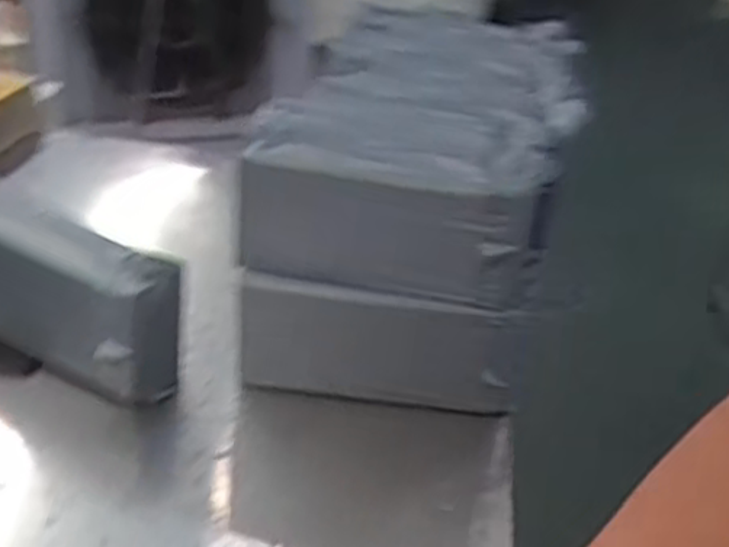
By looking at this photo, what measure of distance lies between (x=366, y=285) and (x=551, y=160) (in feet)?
0.761

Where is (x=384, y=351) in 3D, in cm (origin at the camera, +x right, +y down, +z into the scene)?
(2.1, 8.6, 104.2)

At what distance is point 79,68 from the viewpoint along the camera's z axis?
8.303ft

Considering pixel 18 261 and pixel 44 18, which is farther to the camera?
pixel 44 18

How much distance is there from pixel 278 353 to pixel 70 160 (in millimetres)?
893

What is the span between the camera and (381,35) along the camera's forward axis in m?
1.450

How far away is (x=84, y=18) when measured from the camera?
2.354 meters

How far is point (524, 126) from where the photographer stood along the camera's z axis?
111.1 cm

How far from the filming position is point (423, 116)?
3.728ft

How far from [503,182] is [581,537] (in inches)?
49.87

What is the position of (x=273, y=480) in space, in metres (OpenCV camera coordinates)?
(-0.104, 0.239, 1.092)

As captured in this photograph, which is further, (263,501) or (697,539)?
(263,501)

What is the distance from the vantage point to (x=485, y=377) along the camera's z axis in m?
1.047

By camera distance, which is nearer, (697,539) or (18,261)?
(697,539)

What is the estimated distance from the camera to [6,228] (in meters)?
1.041

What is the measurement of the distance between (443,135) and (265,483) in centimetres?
44.4

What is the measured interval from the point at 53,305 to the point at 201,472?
25.7cm

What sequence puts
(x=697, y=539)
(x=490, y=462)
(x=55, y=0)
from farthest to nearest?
(x=55, y=0), (x=490, y=462), (x=697, y=539)

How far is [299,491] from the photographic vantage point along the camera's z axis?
3.593 ft

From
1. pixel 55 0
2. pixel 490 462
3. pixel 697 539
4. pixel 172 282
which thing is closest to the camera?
pixel 697 539

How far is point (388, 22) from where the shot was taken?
1.471 m

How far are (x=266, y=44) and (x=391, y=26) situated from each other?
1208 mm

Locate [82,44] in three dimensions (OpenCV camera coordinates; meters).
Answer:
(-0.712, -0.578, 2.416)
